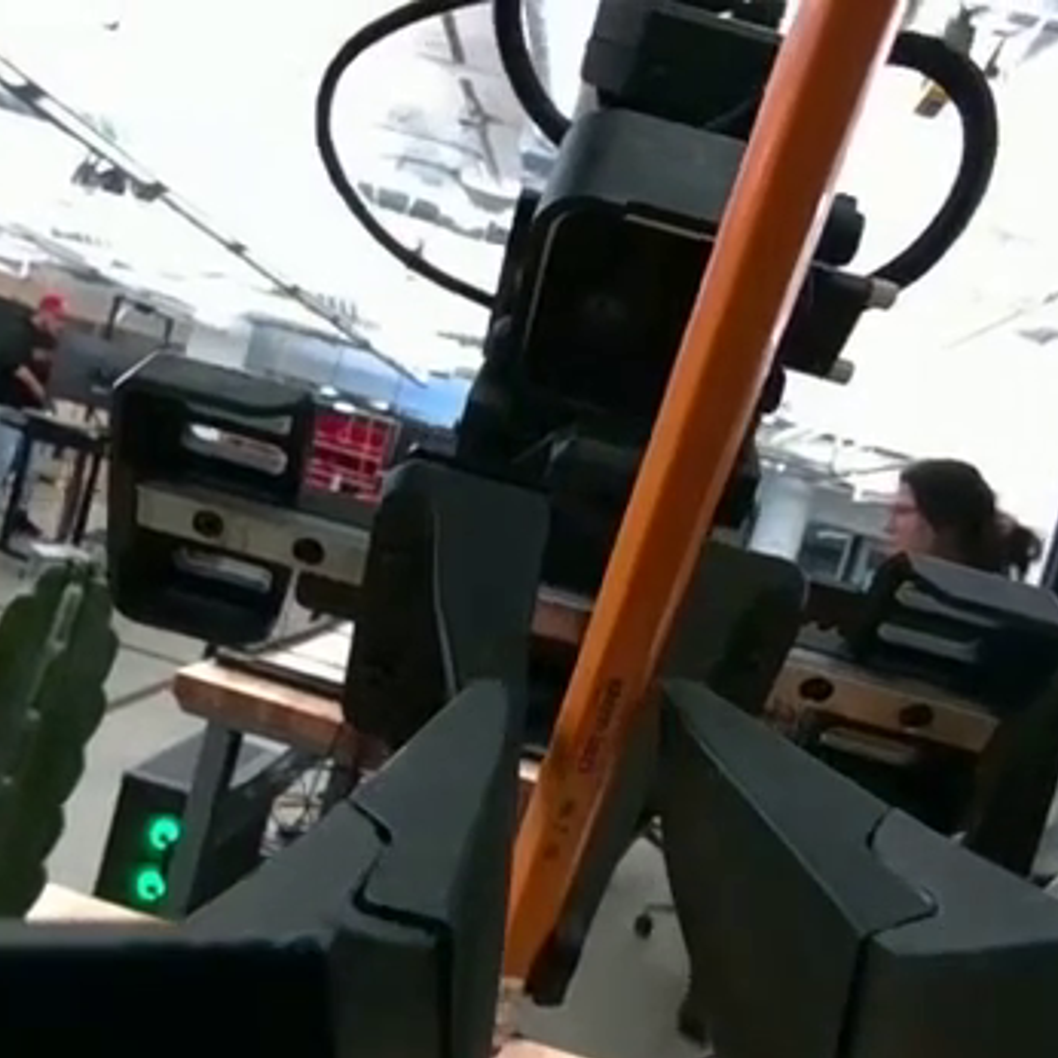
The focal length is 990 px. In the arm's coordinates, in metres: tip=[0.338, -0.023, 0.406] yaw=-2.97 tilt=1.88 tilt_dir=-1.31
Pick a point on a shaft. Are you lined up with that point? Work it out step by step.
Shaft: pixel (689, 460)
Where the gripper would land if lowered vertically: (602, 731)
Gap right in the picture ≈ -0.001 m
Gap up in the picture ≈ -0.009 m, after correcting for the viewing angle (in raw pixels, the point is above the landing spot)
Picture right, in the arm's axes = (cos(yaw), sin(yaw)) = (cos(-2.97), sin(-2.97)) = (-0.985, -0.171)
Picture up, in the arm's axes = (-sin(yaw), cos(yaw)) = (0.171, -0.985)
Move = gap right × picture right + gap up × picture up = -0.001 × (-0.985, -0.171) + (-0.009) × (0.171, -0.985) = (-0.001, 0.009) m
Target = tip + move = (0.338, -0.023) + (-0.001, 0.009) = (0.337, -0.014) m
Length of the move = √((-0.001)² + 0.009²) = 0.009 m
Lined up (within 0.02 m)? 0.009 < 0.02, so yes
